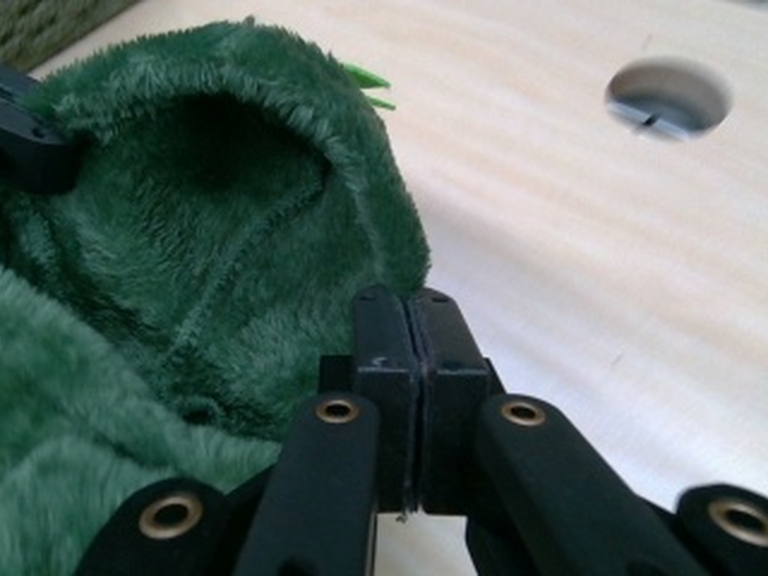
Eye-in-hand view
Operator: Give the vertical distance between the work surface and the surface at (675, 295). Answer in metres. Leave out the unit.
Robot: 0.000
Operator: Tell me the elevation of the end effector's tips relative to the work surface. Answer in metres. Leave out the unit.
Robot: 0.073
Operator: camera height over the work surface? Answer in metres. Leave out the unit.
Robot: 0.174
